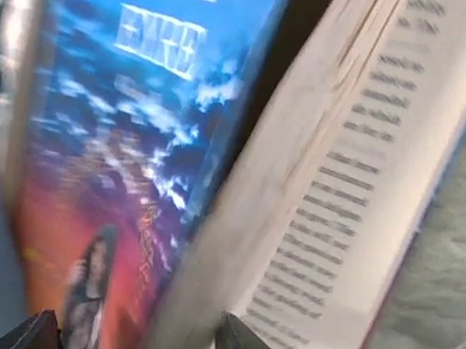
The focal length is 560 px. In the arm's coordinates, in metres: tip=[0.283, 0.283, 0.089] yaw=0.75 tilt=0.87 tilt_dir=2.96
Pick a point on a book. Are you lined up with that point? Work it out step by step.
Book: pixel (316, 301)
Going straight down, the gripper lands at: (250, 273)
Error right in the picture: about 0.024 m
Error up in the picture: about -0.008 m
Picture right, in the arm's axes = (cos(yaw), sin(yaw)) = (cos(0.75), sin(0.75)) = (0.732, 0.682)
Picture up, in the arm's axes = (-sin(yaw), cos(yaw)) = (-0.682, 0.732)
Move = error right * picture right + error up * picture up = 0.024 * (0.732, 0.682) + (-0.008) * (-0.682, 0.732) = (0.023, 0.011) m
New position = tip + move = (0.283, 0.283) + (0.023, 0.011) = (0.306, 0.294) m
Length of the move = sqrt(0.023^2 + 0.011^2) = 0.025 m
Lined up (within 0.02 m)? 0.025 >= 0.02, so no
